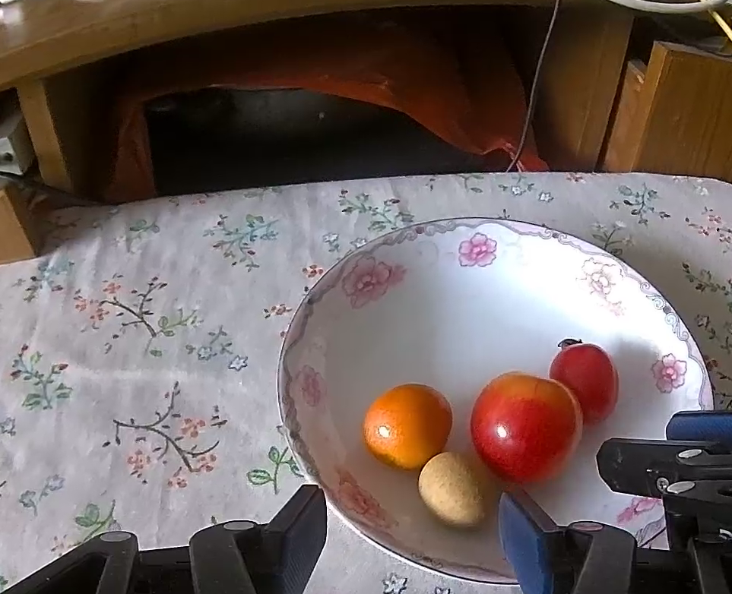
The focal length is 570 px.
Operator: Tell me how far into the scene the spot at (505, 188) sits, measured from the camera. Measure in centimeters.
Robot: 36.0 cm
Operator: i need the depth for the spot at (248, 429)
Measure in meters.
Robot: 0.244 m
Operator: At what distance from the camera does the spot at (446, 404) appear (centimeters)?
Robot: 21.5 cm
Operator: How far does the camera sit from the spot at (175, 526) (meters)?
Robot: 0.209 m
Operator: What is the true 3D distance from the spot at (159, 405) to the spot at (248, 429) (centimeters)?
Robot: 4.8 cm
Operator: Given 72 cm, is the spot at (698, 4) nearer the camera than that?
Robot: yes
